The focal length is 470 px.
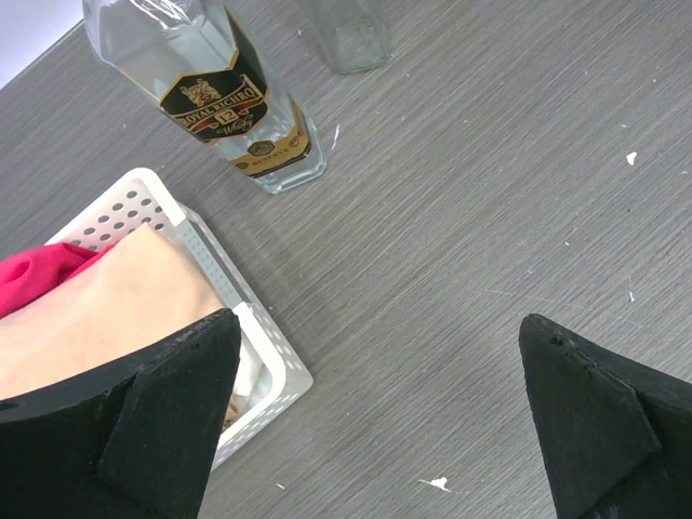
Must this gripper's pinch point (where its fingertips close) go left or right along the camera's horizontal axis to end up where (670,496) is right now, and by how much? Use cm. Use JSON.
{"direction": "right", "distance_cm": 3.8}

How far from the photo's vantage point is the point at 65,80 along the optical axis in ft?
1.76

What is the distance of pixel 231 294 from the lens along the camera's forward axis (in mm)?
318

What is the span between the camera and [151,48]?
0.804ft

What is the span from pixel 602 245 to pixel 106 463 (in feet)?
1.11

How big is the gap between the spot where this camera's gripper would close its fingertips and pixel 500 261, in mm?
227

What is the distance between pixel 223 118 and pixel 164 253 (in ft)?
0.38

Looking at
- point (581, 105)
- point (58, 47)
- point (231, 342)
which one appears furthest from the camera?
point (58, 47)

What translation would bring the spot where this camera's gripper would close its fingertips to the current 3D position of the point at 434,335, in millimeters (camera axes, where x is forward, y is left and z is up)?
(202, -57, -39)

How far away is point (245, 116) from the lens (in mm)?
308

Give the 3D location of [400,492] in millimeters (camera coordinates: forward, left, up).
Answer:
(332, -40, -168)

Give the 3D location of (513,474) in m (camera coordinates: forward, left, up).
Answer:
(0.312, -0.116, -0.149)

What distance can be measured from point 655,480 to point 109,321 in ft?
1.11

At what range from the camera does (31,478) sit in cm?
6.6

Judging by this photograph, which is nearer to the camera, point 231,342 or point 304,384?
point 231,342

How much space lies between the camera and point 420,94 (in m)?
0.40

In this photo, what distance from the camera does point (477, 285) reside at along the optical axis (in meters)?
0.35

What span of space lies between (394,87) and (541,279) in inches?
8.27

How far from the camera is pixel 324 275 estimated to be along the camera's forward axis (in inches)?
15.34

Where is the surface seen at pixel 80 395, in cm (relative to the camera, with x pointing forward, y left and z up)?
(8.4, 4.6, -2.3)

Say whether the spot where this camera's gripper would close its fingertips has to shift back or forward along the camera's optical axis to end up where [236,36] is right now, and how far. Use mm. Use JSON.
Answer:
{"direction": "forward", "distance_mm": 120}

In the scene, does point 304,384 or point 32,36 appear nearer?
point 304,384

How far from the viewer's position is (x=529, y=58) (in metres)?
0.38

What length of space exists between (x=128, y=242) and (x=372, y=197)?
19.2 centimetres

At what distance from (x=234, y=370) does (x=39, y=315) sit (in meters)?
0.26

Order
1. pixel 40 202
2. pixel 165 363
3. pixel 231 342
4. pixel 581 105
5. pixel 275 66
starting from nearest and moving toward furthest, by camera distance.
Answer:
pixel 165 363 → pixel 231 342 → pixel 581 105 → pixel 275 66 → pixel 40 202
